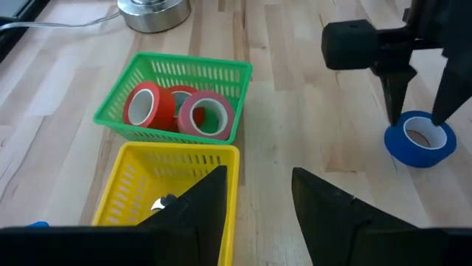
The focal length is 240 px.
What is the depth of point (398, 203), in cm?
24.3
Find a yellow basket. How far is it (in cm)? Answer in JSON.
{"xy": [129, 184], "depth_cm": 23.1}
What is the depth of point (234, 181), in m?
0.21
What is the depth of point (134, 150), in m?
0.23
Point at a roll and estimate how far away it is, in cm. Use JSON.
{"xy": [399, 145], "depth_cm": 25.8}
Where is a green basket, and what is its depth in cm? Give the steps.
Pixel: (232, 70)
Endpoints: (108, 93), (243, 105)
Apparent size = sqrt((243 - 108)^2 + (105 - 93)^2) = 136 px
Real size ≈ 15.4 cm
Distance = focal length * real size / apparent size = 240 * 15.4 / 136 = 27.2 cm
